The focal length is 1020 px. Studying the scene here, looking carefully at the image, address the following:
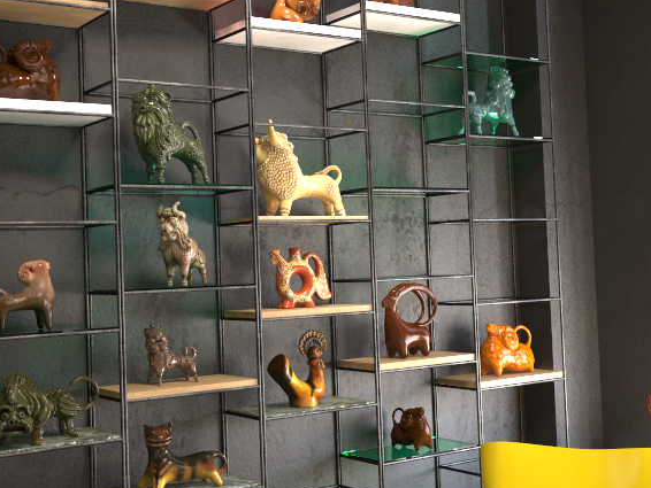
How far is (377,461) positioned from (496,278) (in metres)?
1.11

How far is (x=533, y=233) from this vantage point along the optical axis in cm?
447

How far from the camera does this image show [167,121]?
335 cm

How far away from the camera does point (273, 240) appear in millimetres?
3817

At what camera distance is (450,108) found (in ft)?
14.3

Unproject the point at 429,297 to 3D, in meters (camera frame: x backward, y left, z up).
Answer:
(-4.24, -0.43, -0.22)

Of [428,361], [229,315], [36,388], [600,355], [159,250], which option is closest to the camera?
[36,388]

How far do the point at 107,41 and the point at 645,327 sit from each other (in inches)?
99.2

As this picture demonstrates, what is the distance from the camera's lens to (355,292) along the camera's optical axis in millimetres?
4029

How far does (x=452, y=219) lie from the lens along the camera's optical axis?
4340 millimetres

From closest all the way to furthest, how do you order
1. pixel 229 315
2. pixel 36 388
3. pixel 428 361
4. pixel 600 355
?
pixel 36 388 < pixel 229 315 < pixel 428 361 < pixel 600 355

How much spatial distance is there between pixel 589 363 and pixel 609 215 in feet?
2.17

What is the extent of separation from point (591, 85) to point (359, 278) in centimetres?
145

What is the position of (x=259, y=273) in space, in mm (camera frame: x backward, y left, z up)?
(-3460, 225, -101)

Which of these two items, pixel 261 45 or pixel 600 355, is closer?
pixel 261 45

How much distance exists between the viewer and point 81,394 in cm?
337

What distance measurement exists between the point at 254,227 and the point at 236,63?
27.1 inches

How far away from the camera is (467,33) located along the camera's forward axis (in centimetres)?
443

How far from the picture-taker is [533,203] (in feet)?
14.7

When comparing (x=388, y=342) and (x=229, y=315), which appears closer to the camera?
(x=229, y=315)

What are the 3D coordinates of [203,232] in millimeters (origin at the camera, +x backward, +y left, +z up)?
(-3649, 440, 42)

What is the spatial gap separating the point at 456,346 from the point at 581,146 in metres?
1.08

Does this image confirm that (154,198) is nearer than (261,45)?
Yes
